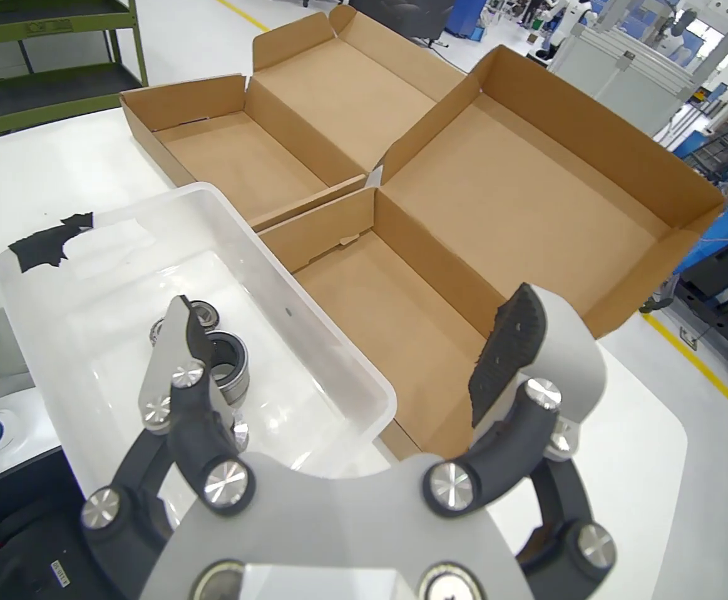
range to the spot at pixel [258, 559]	5.1 cm
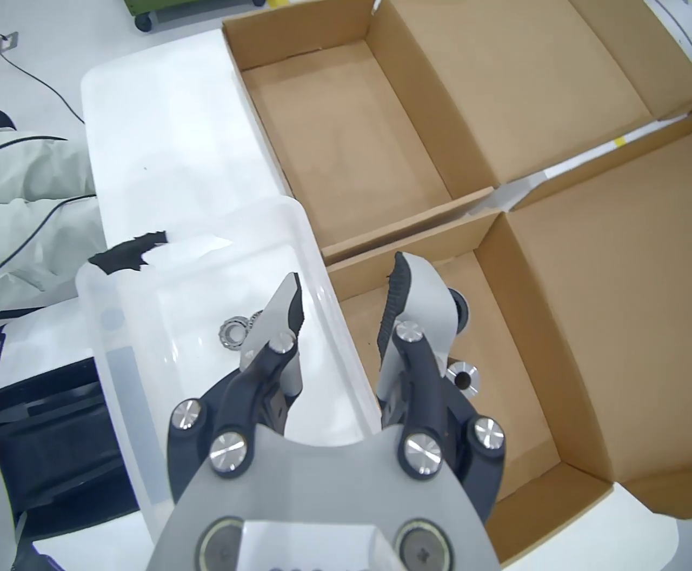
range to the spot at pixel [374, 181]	33.5 cm
